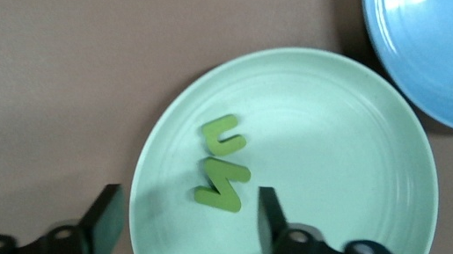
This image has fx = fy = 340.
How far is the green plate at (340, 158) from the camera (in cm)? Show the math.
Physical size ≈ 18.3 cm
Edges: (133, 178), (433, 155)
Apparent size = √((433 − 133)² + (178 − 155)²) = 301 px
Distance from the camera = focal length × physical size ÷ apparent size = 340 × 18.3 ÷ 301 = 20.7 cm
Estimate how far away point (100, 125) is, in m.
0.217
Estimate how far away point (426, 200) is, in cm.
21.2
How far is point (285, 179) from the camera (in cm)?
22.5
